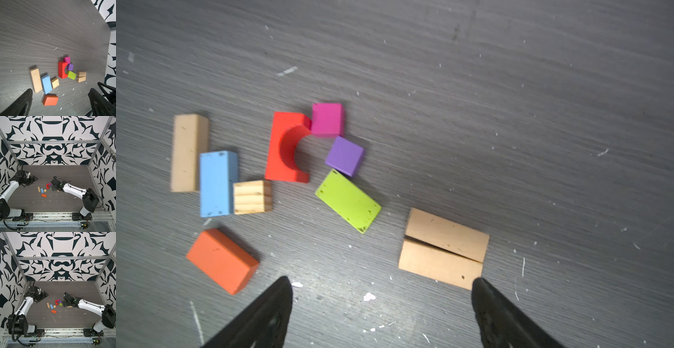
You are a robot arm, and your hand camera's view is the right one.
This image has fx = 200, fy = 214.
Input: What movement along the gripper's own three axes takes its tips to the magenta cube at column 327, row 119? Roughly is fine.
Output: Left: 5 centimetres, then up: 5 centimetres, then forward: 14 centimetres.
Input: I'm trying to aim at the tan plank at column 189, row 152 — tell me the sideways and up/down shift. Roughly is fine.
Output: Left: 20 centimetres, then up: 2 centimetres.
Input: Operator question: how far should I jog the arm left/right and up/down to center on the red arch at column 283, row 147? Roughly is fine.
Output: Left: 9 centimetres, then up: 3 centimetres.
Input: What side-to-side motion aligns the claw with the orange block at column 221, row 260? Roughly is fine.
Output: Left: 15 centimetres.
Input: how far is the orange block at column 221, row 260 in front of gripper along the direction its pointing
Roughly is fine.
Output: 7 centimetres.
